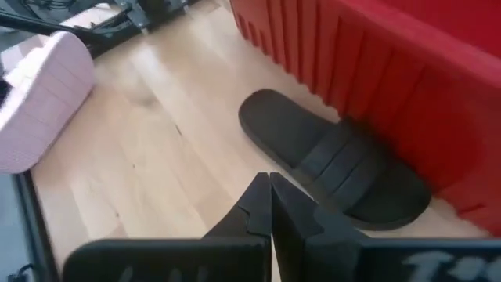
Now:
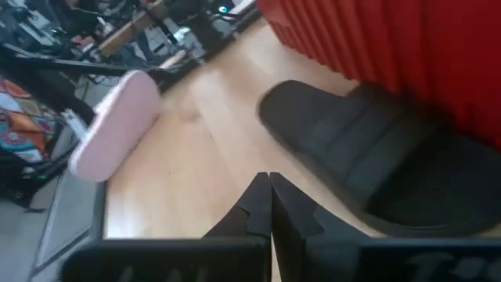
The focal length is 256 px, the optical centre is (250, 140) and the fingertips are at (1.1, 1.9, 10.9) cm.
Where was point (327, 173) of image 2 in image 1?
[318, 186]
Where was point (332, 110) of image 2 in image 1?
[322, 136]
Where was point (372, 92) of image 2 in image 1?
[349, 126]
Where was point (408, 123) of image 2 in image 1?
[374, 155]
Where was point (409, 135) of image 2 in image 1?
[376, 167]
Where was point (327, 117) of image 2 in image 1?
[320, 143]
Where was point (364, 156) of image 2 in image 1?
[348, 177]
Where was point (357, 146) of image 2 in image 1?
[344, 170]
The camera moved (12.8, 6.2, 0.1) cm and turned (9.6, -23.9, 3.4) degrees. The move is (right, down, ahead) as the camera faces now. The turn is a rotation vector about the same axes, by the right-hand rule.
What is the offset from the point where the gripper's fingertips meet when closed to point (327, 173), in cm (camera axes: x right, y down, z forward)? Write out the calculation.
Same point in image 1: (318, 186)
Lens distortion: small
With the camera's turn undone = (318, 186) rotated by (-9.6, 23.9, -3.4) degrees = (469, 241)
Disparity in x = 469 - 327 = 142 px
Pixels from centre = 469 - 250 = 219 px
Depth = (focal length * move right - pixels from centre * move ahead) / disparity = (256 * 12.8 - 219 * 0.1) / 142 = (3276.8 - 21.9) / 142 = 3254.9 / 142 = 22.9 cm
Right of the camera = (x - centre x) * depth / focal length = (327 - 250) * 22.9 / 256 = 6.9 cm
Down from the camera = (y - centre y) * depth / focal length = (173 - 140) * 22.9 / 256 = 3.0 cm
Offset = (right, down, depth) - fingertips = (6.9, 3.0, 22.9) - (1.1, 1.9, 10.9) = (5.8, 1.1, 12.0) cm
Would the fingertips close on that exact spot? no
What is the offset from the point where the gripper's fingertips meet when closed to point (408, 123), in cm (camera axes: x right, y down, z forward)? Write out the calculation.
Same point in image 1: (374, 155)
Lens distortion: small
With the camera's turn undone = (374, 155) rotated by (-9.6, 23.9, -3.4) degrees = (562, 200)
Disparity in x = 562 - 408 = 154 px
Pixels from centre = 562 - 250 = 312 px
Depth = (focal length * move right - pixels from centre * move ahead) / disparity = (256 * 12.8 - 312 * 0.1) / 154 = (3276.8 - 31.2) / 154 = 3245.6 / 154 = 21.1 cm
Right of the camera: about 13.2 cm
Down from the camera: about -1.4 cm
Offset = (right, down, depth) - fingertips = (13.2, -1.4, 21.1) - (1.1, 1.9, 10.9) = (12.1, -3.3, 10.2) cm
Would the fingertips close on that exact spot? no
